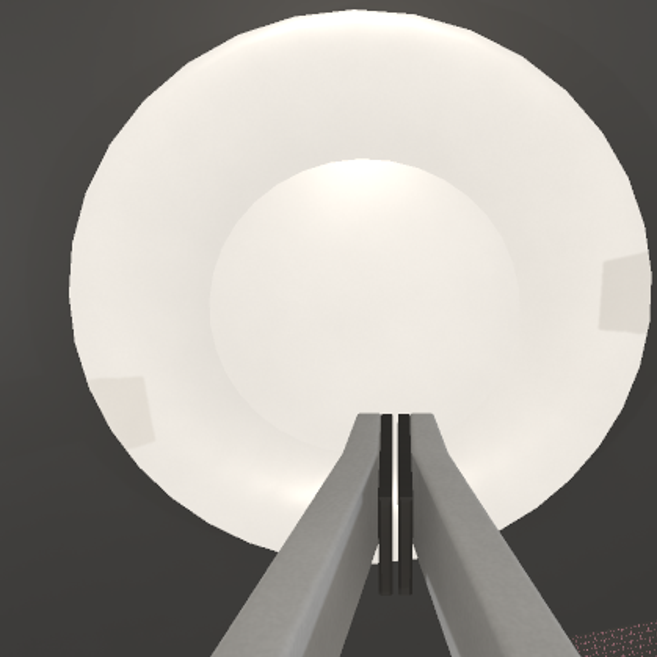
Distance the end effector must still advance to come level with the plate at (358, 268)? Measure in millimetres. Number only.
Answer:
72
Is the surface at (124, 375) beyond where the jaws end up after a 41 mm advance along their pointing direction? Answer yes or no.
Answer:
yes
How far must the arm move sideways so the gripper is aligned with the plate? Measure in millimetres. Number only. Use signs: + is right.
Answer:
-11
fingertips to the surface at (347, 231) under 34 mm? Answer yes or no.
Answer:
no
Before grasping the surface at (80, 585), what lateral and vertical alignment move is needed? Measure in millimetres. Number only. Count right and up as positive.
Answer:
(-115, -94)
Relative to the gripper, is the surface at (124, 375) on the left? Answer yes or no.
Answer:
yes
Robot, how far up or down in your own frame do you need to shift to line up with the plate? Measure in millimetres. Number only. Positive means up.
Answer:
24
